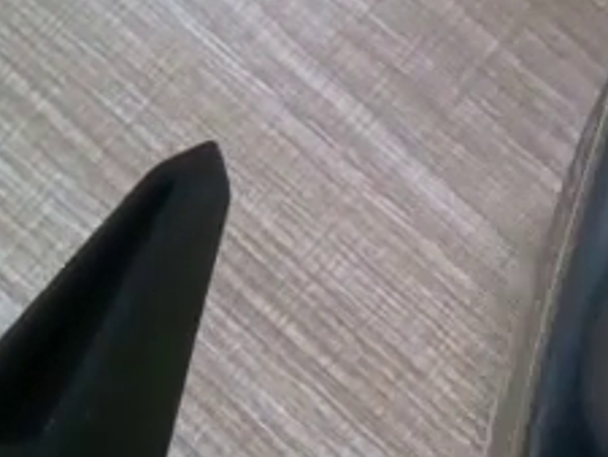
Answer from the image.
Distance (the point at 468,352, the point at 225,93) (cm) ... 7.2
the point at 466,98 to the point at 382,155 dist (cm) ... 2.1
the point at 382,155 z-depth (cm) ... 17.8
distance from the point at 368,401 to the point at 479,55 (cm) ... 7.3
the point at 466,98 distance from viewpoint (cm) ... 17.7
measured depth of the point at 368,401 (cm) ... 17.3
